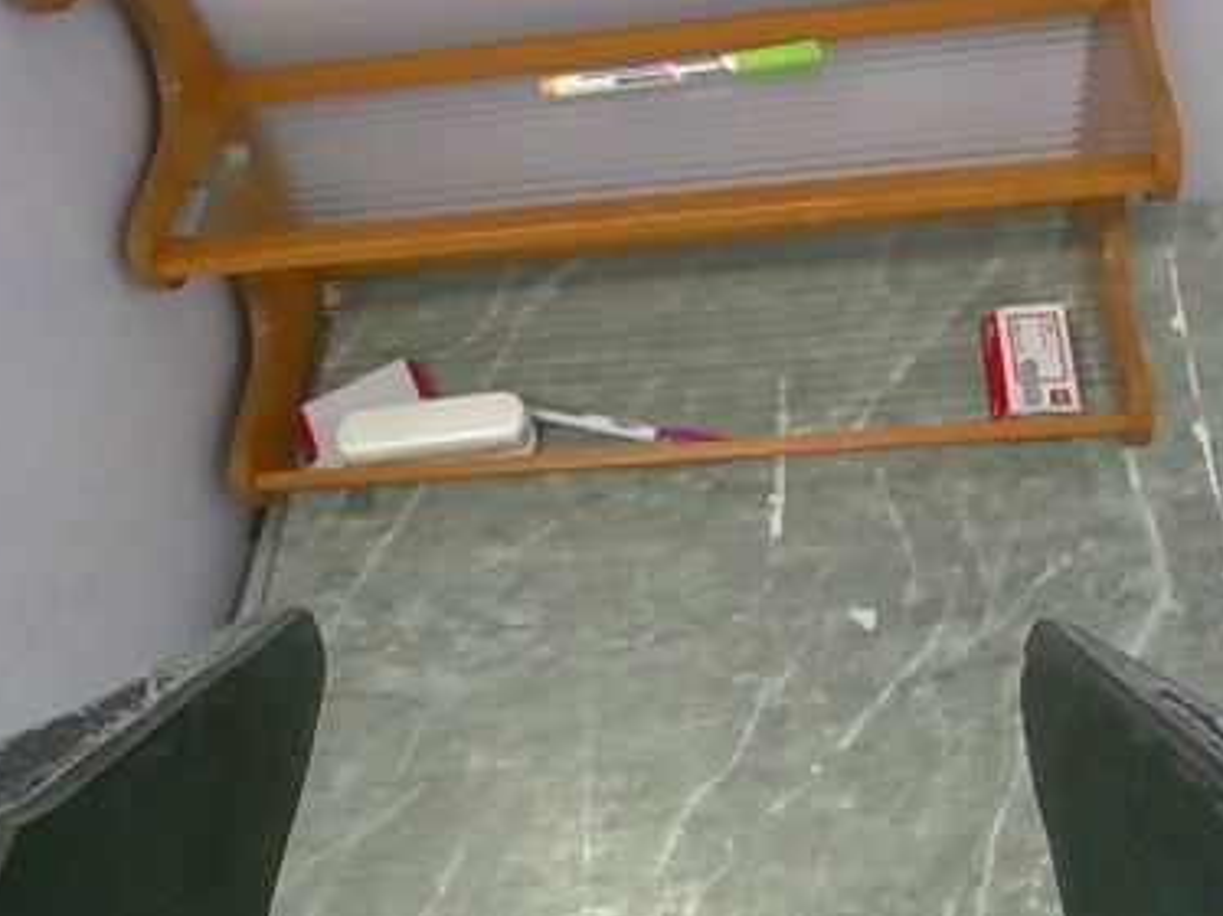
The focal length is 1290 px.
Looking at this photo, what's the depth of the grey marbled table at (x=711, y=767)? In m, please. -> 0.613 m
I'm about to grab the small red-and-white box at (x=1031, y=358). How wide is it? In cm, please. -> 4.8 cm
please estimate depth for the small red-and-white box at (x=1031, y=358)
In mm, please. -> 682 mm
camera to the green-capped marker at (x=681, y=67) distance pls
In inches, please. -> 25.5 in
